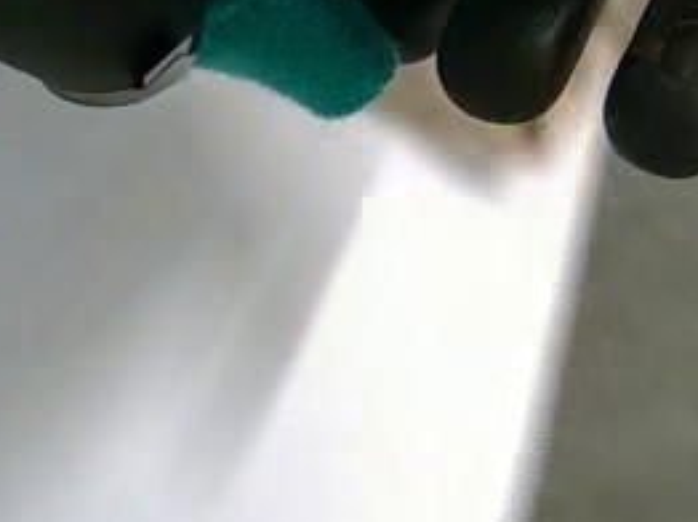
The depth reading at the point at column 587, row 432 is 105 centimeters.
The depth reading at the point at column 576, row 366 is 99 centimeters.
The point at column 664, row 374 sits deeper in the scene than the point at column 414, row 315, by 69 centimeters.
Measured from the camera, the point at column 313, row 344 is 25 centimeters away.
